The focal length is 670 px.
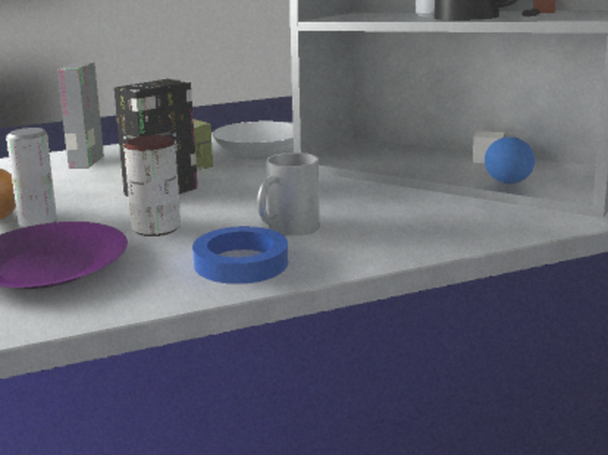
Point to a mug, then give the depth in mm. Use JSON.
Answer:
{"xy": [291, 194], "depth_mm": 840}

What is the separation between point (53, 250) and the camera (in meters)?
0.811

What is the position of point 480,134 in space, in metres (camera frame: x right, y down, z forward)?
(0.280, -0.152, 1.106)

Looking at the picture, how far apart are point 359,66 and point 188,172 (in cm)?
40.0

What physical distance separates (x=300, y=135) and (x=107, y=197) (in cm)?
33.0

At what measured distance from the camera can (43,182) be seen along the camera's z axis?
0.868 m

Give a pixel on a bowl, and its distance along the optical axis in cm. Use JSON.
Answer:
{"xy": [256, 135], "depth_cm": 129.0}

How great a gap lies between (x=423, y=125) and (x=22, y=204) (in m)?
0.688

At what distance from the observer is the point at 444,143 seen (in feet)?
3.890

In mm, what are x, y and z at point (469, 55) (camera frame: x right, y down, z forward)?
(268, -284, 1111)

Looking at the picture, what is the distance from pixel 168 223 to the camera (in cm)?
85.9

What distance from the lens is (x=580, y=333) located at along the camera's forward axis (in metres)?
2.174

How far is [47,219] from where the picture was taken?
2.910 feet

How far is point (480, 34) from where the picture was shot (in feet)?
3.578

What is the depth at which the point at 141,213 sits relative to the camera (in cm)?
84.7

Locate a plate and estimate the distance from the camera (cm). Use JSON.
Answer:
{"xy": [43, 254], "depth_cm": 79.8}

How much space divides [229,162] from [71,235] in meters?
0.406
